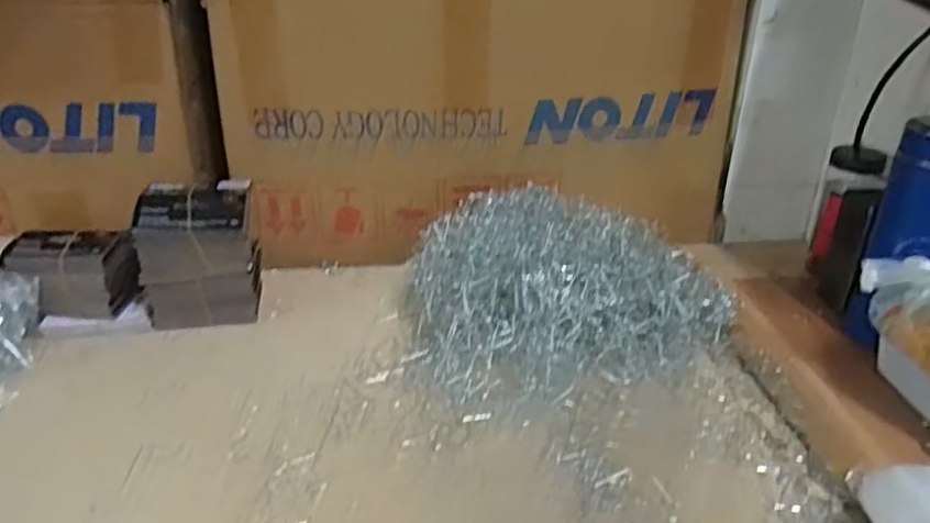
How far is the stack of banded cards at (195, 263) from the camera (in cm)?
73.3
